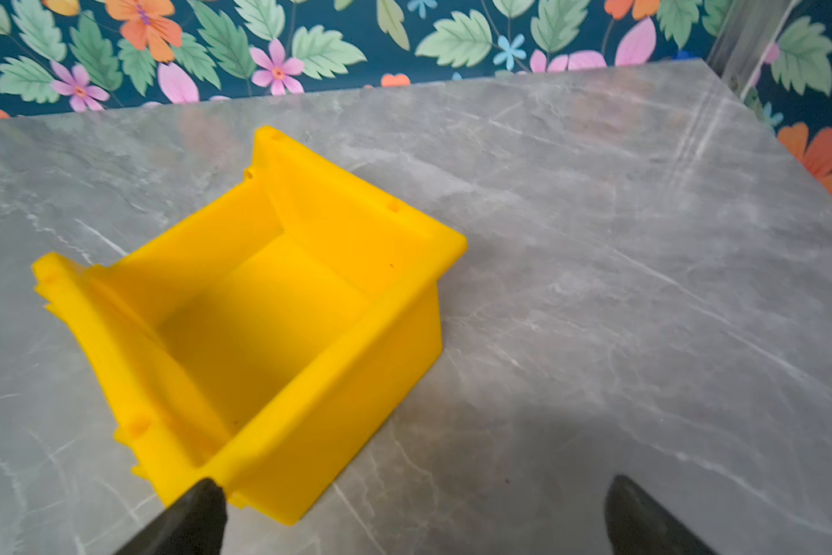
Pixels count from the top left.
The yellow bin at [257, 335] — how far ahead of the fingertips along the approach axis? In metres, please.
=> approximately 0.123 metres
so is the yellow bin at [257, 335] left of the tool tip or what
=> yes
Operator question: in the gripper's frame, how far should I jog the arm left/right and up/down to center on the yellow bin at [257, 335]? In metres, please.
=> 0.080 metres left; 0.040 metres down
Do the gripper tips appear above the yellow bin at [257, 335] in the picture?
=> no
